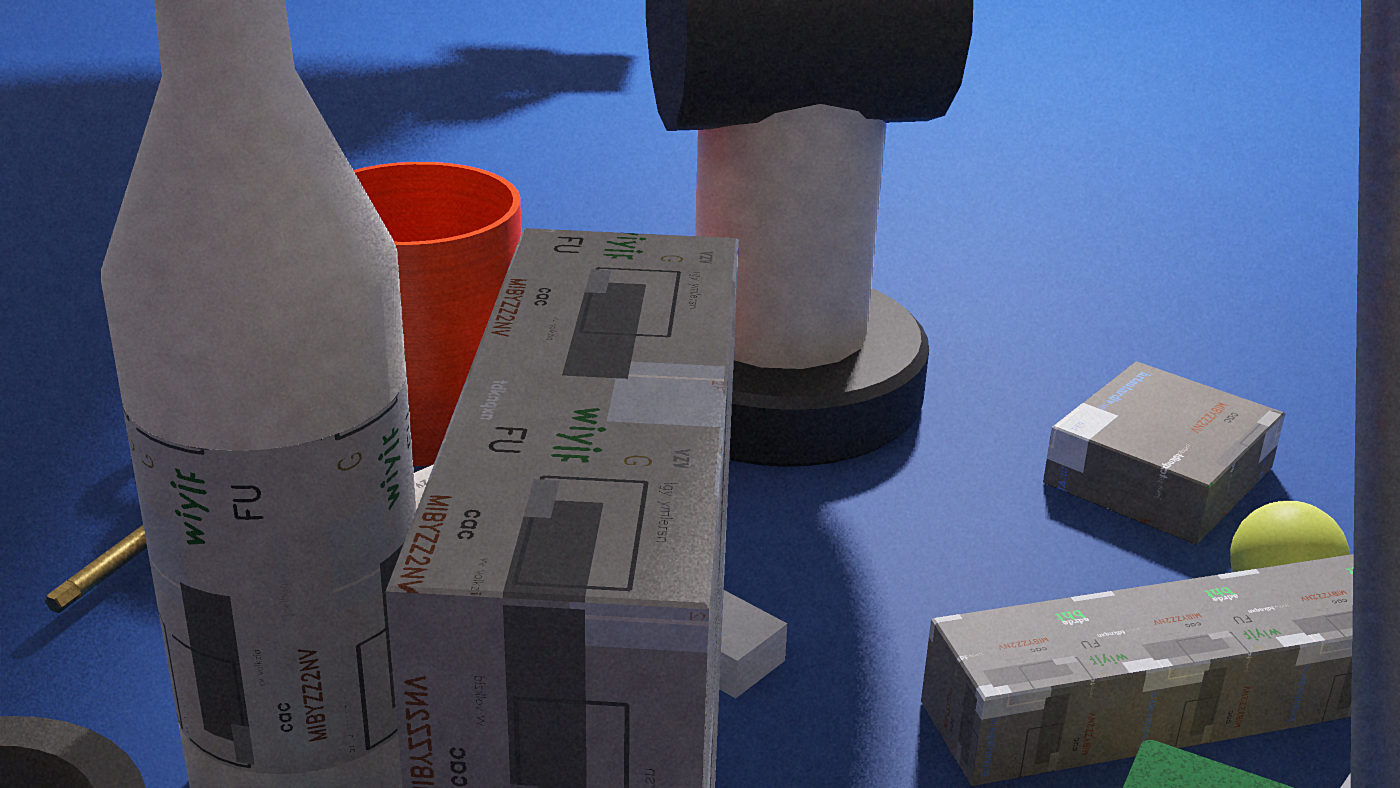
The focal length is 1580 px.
A grasp on the box at (x=1163, y=450) requires a jaw opening of about 0.086 m.
